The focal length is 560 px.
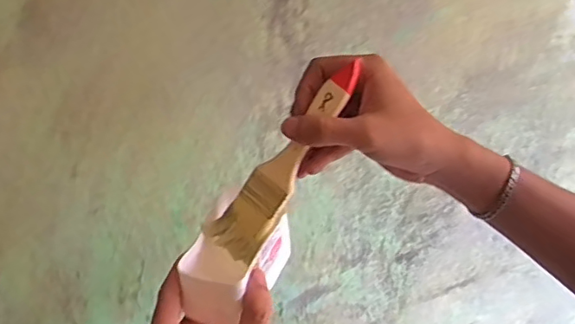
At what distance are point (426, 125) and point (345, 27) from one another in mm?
192

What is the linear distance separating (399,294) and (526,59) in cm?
44.5

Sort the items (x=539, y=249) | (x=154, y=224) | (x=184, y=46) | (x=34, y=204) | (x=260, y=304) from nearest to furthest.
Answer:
(x=260, y=304)
(x=539, y=249)
(x=184, y=46)
(x=34, y=204)
(x=154, y=224)

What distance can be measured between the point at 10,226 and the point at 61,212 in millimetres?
51

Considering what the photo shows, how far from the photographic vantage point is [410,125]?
0.392 meters

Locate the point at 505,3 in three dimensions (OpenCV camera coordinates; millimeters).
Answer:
(231, -167, 595)

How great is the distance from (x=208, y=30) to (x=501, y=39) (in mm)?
332

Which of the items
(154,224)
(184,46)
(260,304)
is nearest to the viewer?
(260,304)

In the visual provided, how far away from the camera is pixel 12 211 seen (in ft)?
1.866

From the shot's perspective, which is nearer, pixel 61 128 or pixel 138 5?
pixel 138 5

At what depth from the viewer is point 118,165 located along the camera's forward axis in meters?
0.576

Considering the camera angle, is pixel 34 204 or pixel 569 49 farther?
pixel 569 49

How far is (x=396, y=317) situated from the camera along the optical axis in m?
0.978

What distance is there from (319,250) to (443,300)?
0.338m

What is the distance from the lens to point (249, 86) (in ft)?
1.857

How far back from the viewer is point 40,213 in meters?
0.580

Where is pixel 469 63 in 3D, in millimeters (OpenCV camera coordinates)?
(208, -112, 640)

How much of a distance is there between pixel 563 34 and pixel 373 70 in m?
0.370

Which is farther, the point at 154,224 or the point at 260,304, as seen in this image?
the point at 154,224

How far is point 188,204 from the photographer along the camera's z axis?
0.642 meters

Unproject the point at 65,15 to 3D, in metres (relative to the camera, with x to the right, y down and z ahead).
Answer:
(-0.182, -0.120, 0.459)

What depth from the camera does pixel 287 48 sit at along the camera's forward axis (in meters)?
0.551

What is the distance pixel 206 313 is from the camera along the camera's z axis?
416mm
